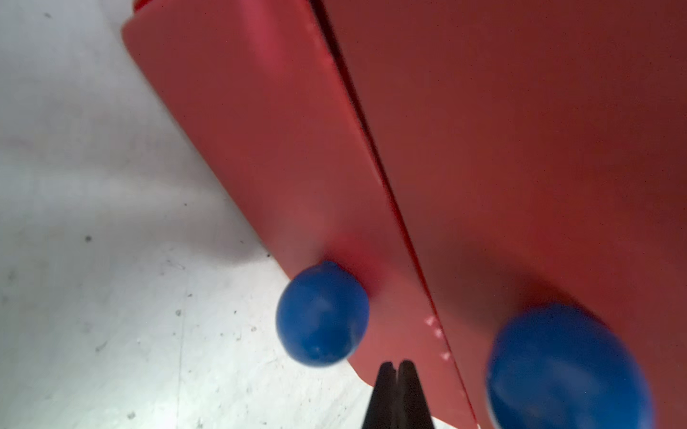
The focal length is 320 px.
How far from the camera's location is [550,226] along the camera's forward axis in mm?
54

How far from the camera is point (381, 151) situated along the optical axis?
6.6cm

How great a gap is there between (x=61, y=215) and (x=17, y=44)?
39mm

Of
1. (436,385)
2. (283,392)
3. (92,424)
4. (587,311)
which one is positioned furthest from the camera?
(283,392)

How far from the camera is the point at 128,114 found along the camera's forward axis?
0.330 feet

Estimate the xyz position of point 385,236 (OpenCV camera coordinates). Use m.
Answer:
(0.012, 0.005, 0.085)

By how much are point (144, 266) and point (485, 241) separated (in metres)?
0.10

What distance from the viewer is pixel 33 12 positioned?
0.276 ft

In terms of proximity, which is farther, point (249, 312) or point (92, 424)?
point (249, 312)

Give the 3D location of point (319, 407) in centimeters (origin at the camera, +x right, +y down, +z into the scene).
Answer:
(-1.1, 9.3, 17.6)

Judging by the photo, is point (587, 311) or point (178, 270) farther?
point (178, 270)

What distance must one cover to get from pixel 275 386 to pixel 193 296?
0.06m

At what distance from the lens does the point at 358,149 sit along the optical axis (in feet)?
0.23

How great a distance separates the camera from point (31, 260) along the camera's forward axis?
9.1 centimetres

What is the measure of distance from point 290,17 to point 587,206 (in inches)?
2.34

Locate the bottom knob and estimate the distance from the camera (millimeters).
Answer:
[322, 313], 101 millimeters

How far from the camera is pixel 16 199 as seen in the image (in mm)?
87

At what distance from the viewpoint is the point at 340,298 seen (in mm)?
103
